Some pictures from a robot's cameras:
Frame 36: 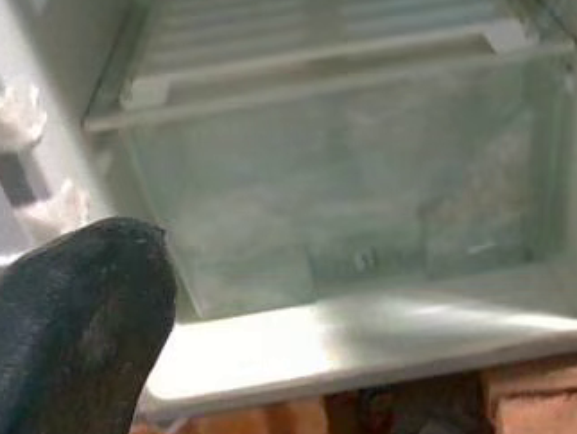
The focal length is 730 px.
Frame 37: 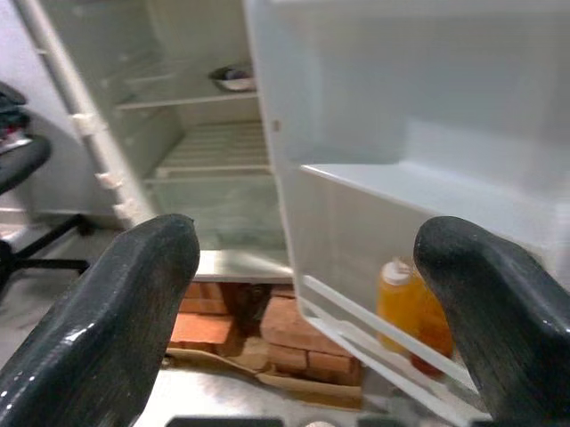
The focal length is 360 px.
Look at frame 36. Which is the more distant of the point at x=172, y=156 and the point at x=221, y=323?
The point at x=221, y=323.
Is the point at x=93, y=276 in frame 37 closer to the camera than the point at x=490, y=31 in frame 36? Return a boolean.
True
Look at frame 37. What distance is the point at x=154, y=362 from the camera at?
7.7 centimetres.
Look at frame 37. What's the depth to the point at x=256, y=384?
89.0 centimetres.
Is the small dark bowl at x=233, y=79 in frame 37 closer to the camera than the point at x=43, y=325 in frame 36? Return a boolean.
False
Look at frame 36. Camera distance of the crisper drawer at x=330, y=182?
60.9 centimetres.
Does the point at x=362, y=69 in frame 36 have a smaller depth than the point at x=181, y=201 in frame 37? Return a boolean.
True
